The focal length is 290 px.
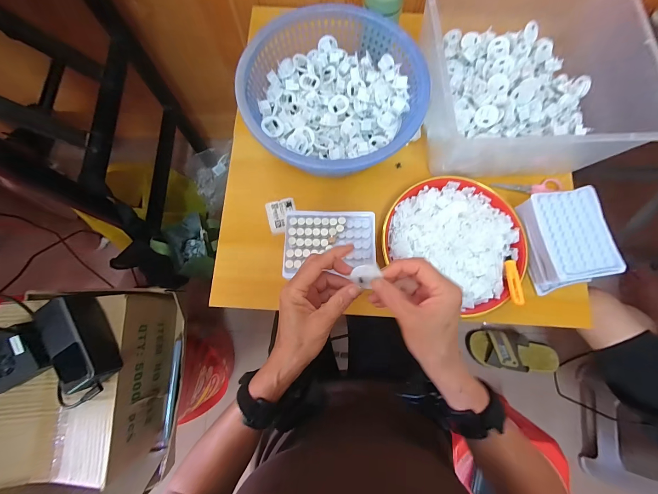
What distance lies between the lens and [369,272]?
0.293 m

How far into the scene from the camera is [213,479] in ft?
0.927

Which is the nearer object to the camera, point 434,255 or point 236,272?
point 434,255

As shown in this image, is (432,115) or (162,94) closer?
(432,115)

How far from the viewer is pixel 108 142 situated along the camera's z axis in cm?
51.6

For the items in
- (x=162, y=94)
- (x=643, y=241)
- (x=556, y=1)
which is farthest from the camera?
(x=643, y=241)

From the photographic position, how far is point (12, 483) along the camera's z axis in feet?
1.287

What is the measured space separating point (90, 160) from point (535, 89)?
745mm

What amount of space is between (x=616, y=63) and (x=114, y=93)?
32.58 inches

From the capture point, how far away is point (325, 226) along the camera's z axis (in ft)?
1.346

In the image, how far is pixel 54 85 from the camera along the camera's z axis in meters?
0.454

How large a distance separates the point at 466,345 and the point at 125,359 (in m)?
0.875

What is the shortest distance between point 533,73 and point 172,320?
30.32 inches

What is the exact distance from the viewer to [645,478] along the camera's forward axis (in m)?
0.690

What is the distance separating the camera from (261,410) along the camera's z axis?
29.1cm

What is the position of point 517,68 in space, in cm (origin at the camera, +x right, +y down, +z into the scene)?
(31.5, -29.8, 48.2)

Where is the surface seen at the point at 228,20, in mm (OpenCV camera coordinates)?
(-221, -497, 634)

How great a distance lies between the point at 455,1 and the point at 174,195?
81.3 cm

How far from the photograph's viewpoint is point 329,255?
28.5cm

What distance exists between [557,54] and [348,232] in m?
0.511

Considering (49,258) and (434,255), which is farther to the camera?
(49,258)

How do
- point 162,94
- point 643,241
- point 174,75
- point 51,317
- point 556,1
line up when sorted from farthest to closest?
point 643,241, point 174,75, point 162,94, point 556,1, point 51,317

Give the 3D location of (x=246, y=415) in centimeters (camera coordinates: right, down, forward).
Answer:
(-8.3, 16.8, 28.9)
